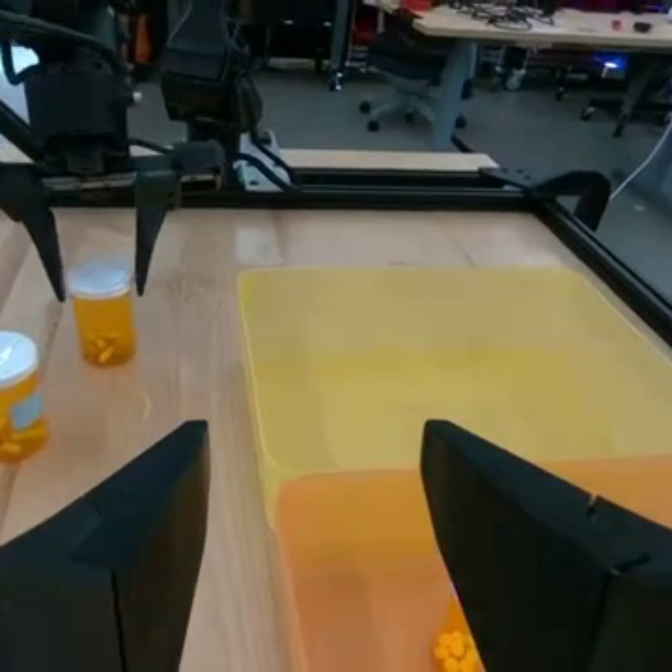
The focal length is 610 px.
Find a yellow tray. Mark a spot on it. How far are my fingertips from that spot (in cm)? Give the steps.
Where the fingertips would meet: at (315, 442), depth ~ 10.9 cm
Yellow tray: at (501, 351), depth ~ 46.7 cm
Ahead = object depth - fingertip depth = 46.7 - 10.9 = 35.8 cm
Right of the fingertips ~ 17.9 cm
Down from the fingertips ~ -0.9 cm
Distance = sqrt(ahead**2 + right**2 + down**2) = sqrt(35.8**2 + 17.9**2 + (-0.9)**2) = 40.0 cm
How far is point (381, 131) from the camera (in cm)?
338.6
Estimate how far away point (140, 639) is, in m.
0.066
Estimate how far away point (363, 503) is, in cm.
28.9
